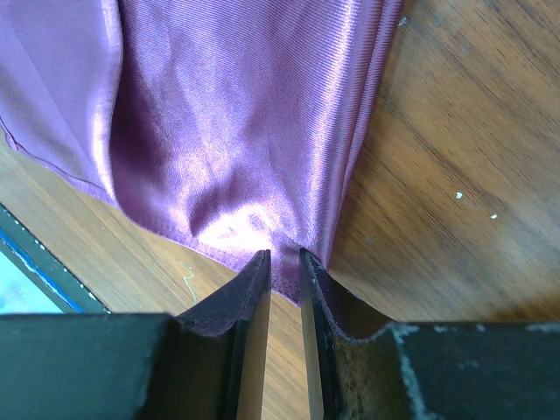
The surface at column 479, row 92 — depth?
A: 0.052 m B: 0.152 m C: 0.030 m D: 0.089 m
D
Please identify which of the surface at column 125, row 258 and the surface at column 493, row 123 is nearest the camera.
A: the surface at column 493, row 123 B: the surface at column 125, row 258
A
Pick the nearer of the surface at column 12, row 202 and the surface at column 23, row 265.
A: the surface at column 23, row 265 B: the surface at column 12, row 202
B
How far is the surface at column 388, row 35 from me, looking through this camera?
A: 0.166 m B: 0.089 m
B
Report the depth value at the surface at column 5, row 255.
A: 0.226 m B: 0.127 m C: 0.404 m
C
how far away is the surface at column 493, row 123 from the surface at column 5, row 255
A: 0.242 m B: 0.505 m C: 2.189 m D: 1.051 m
B
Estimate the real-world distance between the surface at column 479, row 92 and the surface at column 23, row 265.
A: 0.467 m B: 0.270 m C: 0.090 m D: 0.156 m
A
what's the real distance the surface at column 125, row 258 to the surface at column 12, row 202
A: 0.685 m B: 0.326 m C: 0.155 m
C
